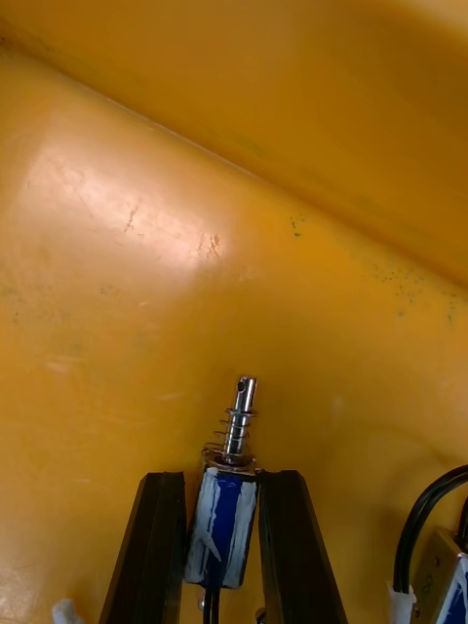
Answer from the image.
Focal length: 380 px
Operator: Range to the surface at <341, 568>? Use m. No need to be exact. Use a full sentence.
Robot: The camera is separated from the surface at <341, 568> by 0.11 meters.
Operator: I need to know which is nearer the camera, the surface at <324, 138> or the surface at <48, 526>. Use a full sentence.
Robot: Between the surface at <324, 138> and the surface at <48, 526>, the one closer to the camera is the surface at <324, 138>.
Operator: What's the camera depth reading for the surface at <135, 388>? Use m. No need to be exact. Use a full sentence.
Robot: The surface at <135, 388> has a depth from the camera of 0.11 meters.
Operator: At what distance from the camera does the surface at <431, 112> appear? Use m. No need to be exact. Use a full sentence.
Robot: From the lens, the surface at <431, 112> is about 0.06 meters away.
Operator: Camera distance of the surface at <288, 118>? Use m. No need to be exact. Use a full sentence.
Robot: The camera sees the surface at <288, 118> at a depth of 0.08 meters.
Operator: Compute the norm of the vector from the surface at <341, 568> to the surface at <135, 388>. Use m. No need to be exact. Use a full sentence.
Robot: Taking depth into account, the surface at <341, 568> and the surface at <135, 388> are 0.08 meters apart.
Operator: Guess how far the surface at <335, 503> is from the lens. Use m. No need to be exact. Use a full sentence.
Robot: The distance from the camera to the surface at <335, 503> is 0.11 meters.
